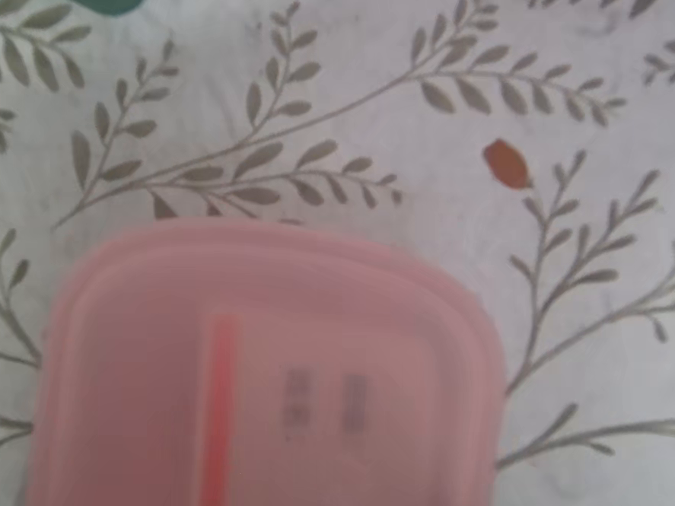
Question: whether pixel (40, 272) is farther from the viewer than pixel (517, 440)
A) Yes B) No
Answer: B) No

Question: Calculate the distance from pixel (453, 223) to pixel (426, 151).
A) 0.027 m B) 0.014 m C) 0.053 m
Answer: B) 0.014 m

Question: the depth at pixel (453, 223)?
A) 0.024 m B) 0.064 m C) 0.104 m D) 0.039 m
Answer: C) 0.104 m

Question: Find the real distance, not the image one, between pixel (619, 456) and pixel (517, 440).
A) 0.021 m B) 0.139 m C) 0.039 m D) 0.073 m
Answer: A) 0.021 m

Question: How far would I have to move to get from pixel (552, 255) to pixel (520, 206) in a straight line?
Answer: 0.011 m

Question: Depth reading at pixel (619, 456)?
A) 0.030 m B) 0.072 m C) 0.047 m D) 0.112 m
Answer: D) 0.112 m

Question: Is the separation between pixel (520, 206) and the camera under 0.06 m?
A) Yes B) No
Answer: B) No

